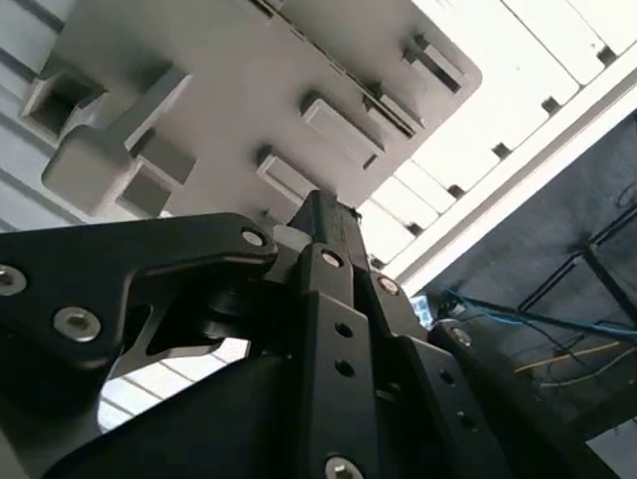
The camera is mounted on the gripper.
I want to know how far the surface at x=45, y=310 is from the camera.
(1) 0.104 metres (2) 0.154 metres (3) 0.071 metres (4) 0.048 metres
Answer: (3)
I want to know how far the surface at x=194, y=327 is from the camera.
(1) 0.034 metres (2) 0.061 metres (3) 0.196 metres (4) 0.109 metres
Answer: (4)
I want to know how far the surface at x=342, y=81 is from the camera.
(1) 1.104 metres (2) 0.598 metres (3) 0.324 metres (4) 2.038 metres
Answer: (3)
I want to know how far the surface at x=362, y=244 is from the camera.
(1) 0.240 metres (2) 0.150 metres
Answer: (2)
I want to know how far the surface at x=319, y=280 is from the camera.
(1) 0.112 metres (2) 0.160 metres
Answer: (1)
